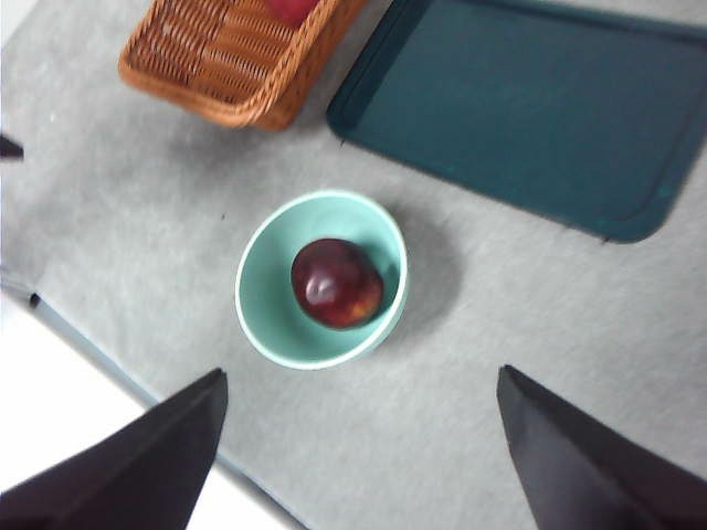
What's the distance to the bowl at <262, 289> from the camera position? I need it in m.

roughly 0.356 m

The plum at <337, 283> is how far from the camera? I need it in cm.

roughly 31.3 cm

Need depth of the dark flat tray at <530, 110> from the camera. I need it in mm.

roughly 361 mm

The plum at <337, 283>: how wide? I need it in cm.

roughly 5.3 cm

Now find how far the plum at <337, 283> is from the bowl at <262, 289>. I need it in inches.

roughly 2.8 in

